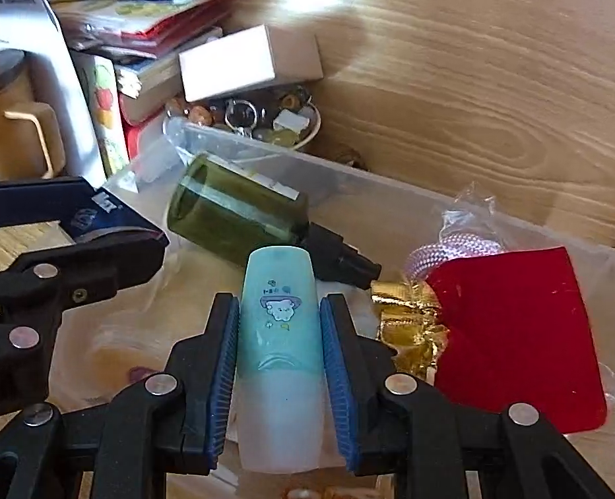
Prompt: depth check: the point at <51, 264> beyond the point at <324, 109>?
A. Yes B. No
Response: B

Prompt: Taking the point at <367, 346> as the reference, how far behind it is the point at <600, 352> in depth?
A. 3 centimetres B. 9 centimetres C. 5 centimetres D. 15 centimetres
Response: C

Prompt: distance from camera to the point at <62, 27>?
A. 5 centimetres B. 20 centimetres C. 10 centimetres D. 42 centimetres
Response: B

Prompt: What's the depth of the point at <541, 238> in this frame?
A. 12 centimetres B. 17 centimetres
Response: B

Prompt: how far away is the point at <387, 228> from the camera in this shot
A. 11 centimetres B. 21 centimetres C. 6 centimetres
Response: B

